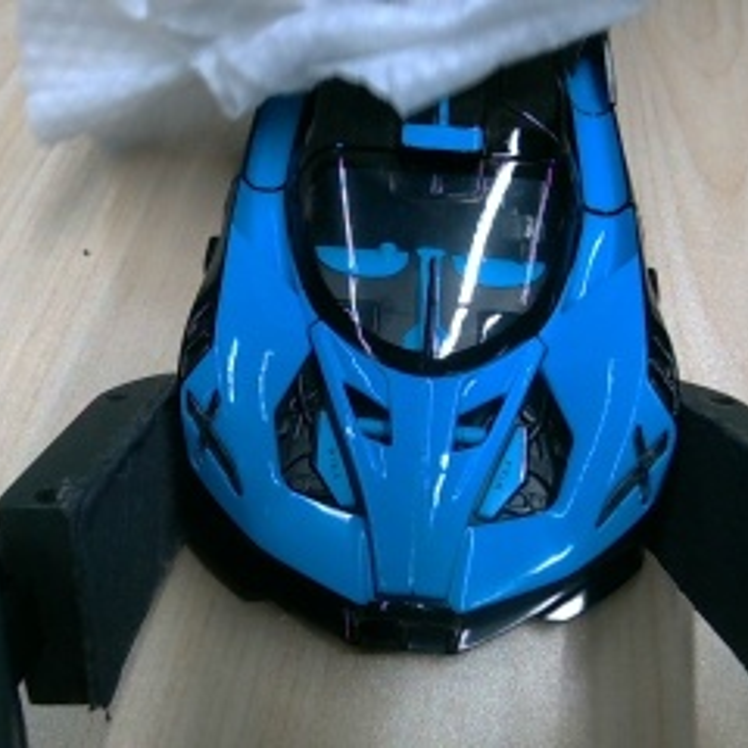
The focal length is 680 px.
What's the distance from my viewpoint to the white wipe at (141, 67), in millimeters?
The camera is separated from the white wipe at (141, 67) by 109 millimeters.

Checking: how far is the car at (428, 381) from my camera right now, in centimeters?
From the viewpoint of this photo, the car at (428, 381) is 8.1 centimeters away.

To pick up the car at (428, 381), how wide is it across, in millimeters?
The width of the car at (428, 381) is 60 millimeters.

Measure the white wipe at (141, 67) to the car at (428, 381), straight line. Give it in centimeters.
The estimated distance from the car at (428, 381) to the white wipe at (141, 67) is 7.2 centimeters.

